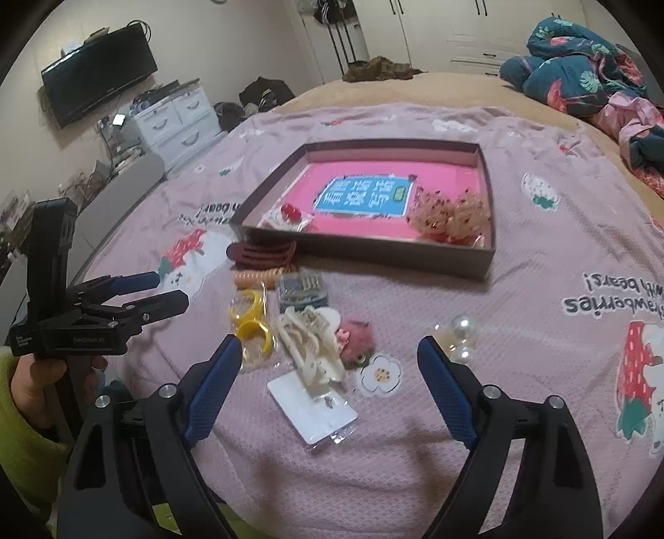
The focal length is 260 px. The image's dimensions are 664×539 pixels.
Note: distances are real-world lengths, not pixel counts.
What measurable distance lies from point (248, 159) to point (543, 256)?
0.557 m

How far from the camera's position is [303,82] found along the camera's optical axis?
256.4 centimetres

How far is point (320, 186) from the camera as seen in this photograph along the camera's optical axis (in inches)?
14.59

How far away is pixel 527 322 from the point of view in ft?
0.525

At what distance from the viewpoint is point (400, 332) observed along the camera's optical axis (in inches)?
7.64

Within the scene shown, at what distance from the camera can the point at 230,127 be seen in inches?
57.95

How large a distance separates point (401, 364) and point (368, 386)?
3.0 cm

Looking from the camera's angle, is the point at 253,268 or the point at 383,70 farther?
the point at 383,70

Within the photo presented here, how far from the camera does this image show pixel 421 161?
1.158ft

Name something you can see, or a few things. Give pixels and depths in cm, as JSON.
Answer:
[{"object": "flower sticker", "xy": [380, 373], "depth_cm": 17.4}, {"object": "maroon hair clip", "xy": [262, 253], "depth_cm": 28.6}, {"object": "lacy scrunchie", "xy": [450, 212], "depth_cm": 23.1}, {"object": "white card", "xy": [311, 409], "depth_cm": 15.7}, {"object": "shallow brown box", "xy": [361, 251], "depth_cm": 24.0}]

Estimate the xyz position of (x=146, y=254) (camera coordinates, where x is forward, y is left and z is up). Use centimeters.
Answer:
(38.7, 34.4, 3.4)

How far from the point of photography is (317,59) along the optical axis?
2447mm

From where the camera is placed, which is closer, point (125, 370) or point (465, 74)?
point (125, 370)

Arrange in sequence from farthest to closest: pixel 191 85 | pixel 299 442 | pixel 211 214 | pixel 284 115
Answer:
pixel 191 85
pixel 284 115
pixel 211 214
pixel 299 442

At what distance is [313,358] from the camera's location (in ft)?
0.518

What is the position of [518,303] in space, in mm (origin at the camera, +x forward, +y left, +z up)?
(175, -163, -27)

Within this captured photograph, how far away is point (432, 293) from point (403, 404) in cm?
10.1

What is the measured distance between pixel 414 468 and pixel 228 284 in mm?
258
